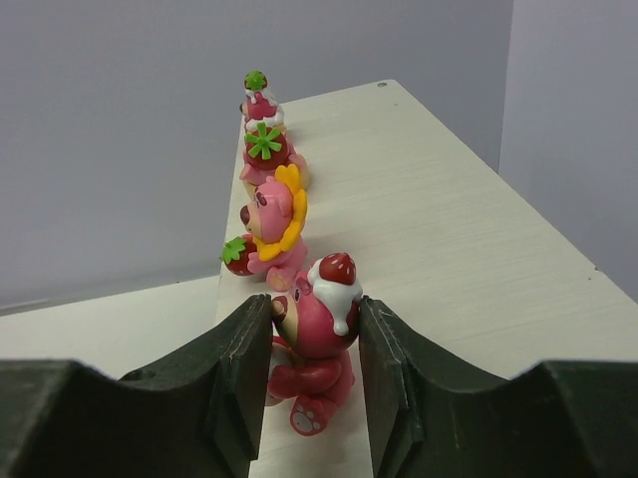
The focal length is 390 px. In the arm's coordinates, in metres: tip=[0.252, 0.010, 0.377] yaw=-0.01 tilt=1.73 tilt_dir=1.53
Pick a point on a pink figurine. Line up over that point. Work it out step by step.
Pink figurine: at (317, 324)
Where the gripper would land: (309, 287)
Error right in the image ≈ 0.005 m
Error up in the image ≈ -0.025 m
Image right, in the arm's axes = (cos(yaw), sin(yaw)) = (cos(-0.01), sin(-0.01)) = (1.000, -0.010)
Image up, in the arm's axes = (-sin(yaw), cos(yaw)) = (0.010, 1.000)
Move = error right · image right + error up · image up = 0.005 · (1.000, -0.010) + (-0.025) · (0.010, 1.000) = (0.005, -0.025) m
New position = tip + move = (0.252, 0.010) + (0.005, -0.025) = (0.257, -0.015) m
Distance to move = √(0.005² + (-0.025)²) = 0.025 m
Lined up before moving (within 0.02 m)? 0.025 ≥ 0.02, so no
